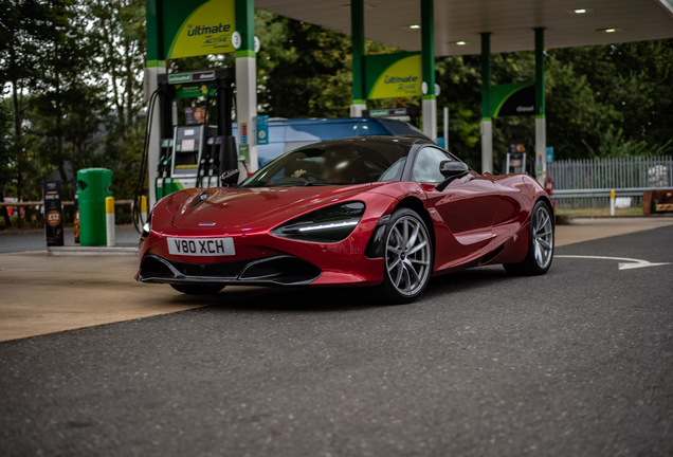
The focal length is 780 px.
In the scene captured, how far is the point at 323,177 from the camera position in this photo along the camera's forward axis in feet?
20.1

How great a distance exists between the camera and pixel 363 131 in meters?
15.4

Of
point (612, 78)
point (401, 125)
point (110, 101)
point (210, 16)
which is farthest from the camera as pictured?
point (612, 78)

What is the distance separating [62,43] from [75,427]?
2207 centimetres

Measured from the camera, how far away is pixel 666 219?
2155 cm

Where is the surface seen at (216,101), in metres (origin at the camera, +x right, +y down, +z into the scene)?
(-1.64, -1.74, 10.70)

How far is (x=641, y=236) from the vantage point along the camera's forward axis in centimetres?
1318

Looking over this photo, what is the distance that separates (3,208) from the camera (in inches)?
848

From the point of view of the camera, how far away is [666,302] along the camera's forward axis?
5.55 m

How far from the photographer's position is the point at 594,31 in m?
23.0

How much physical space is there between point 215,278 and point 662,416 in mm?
3106

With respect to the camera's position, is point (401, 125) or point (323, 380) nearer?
point (323, 380)

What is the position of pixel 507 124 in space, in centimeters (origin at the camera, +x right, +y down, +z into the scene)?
(775, -473, 3544)

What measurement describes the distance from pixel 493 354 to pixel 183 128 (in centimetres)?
792

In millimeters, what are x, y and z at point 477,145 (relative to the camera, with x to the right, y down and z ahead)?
(6111, -3593, 33812)

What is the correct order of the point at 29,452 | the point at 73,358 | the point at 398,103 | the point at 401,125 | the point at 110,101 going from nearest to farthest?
the point at 29,452
the point at 73,358
the point at 401,125
the point at 110,101
the point at 398,103

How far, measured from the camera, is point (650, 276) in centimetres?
704

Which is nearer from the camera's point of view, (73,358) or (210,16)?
(73,358)

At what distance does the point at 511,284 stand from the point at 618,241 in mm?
5854

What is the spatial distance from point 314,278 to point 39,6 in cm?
1960

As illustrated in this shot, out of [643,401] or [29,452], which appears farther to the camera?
[643,401]

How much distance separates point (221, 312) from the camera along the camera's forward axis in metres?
5.30

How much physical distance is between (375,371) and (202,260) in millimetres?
2100
